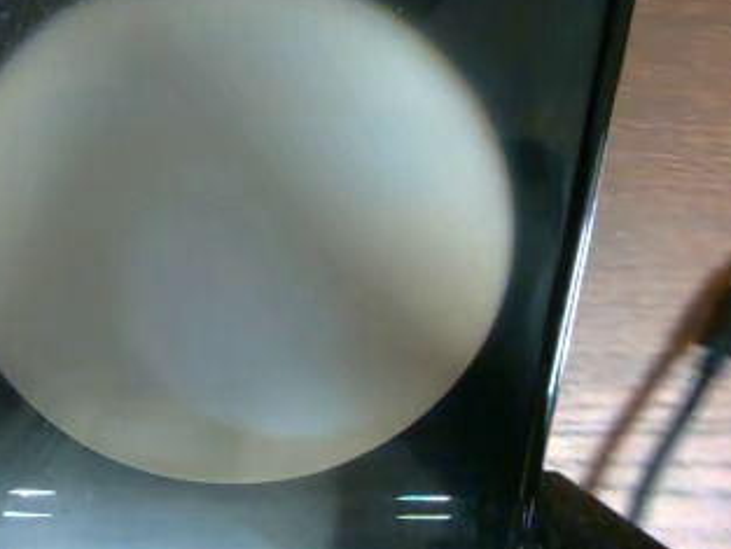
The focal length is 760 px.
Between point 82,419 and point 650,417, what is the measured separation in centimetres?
18.5

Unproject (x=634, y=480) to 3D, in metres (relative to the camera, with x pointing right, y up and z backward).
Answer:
(0.075, -0.059, -0.235)

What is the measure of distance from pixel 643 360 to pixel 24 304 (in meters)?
0.184

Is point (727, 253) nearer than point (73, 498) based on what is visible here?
No

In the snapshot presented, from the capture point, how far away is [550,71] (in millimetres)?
75

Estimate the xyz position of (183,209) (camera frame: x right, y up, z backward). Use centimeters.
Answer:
(-1.8, 0.6, -7.4)

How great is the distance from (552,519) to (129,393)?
5.1cm

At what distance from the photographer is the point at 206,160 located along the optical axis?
0.237 ft

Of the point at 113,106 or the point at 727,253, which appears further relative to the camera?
the point at 727,253

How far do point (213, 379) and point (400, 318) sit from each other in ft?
0.069

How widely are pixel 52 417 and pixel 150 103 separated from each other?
0.120 ft

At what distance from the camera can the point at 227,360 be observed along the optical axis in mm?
81

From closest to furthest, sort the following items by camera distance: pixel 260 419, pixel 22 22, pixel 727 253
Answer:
1. pixel 22 22
2. pixel 260 419
3. pixel 727 253

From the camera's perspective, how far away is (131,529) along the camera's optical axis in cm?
8.9

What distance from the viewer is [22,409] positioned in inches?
3.11

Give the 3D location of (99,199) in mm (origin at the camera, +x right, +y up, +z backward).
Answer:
(-26, 7, -71)

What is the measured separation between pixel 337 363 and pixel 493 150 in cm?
2.8

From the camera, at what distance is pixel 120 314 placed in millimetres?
76

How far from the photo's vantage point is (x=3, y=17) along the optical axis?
0.064m

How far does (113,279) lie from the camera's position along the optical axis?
75 mm

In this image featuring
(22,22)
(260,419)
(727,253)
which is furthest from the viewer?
(727,253)

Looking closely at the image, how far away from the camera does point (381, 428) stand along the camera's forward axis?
3.47 inches
